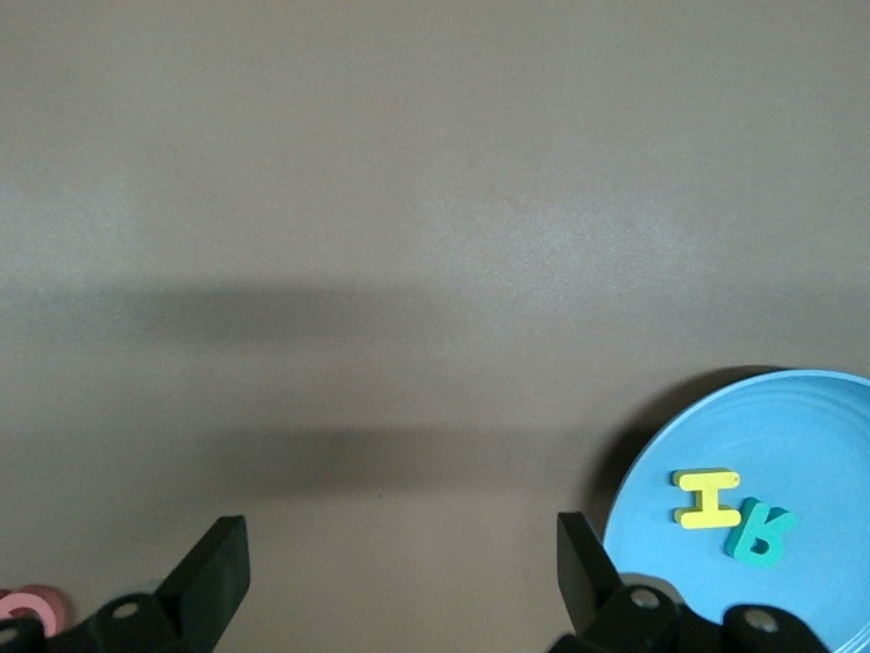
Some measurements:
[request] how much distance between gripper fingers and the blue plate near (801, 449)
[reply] The blue plate near (801, 449) sits 23 cm from the gripper's fingertips.
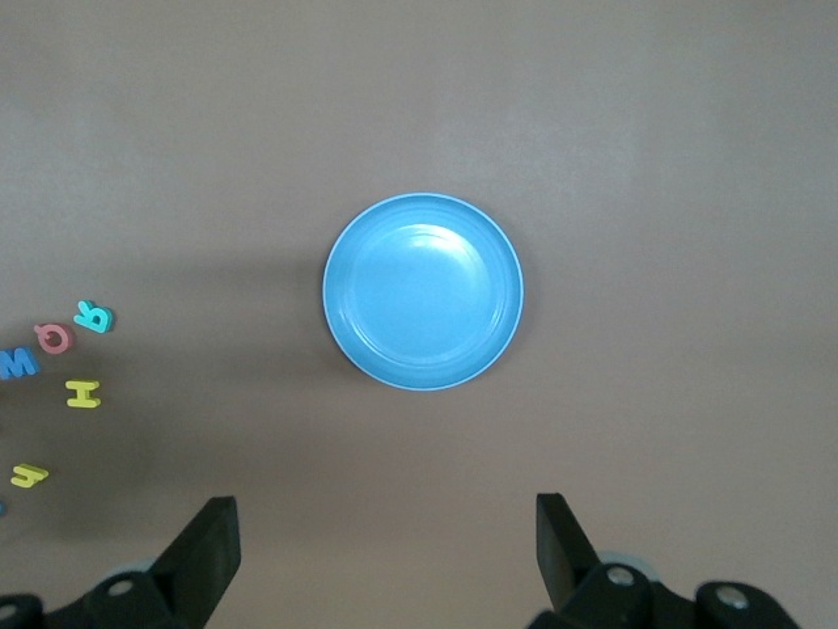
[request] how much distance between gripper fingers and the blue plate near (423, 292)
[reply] The blue plate near (423, 292) sits 36 cm from the gripper's fingertips.
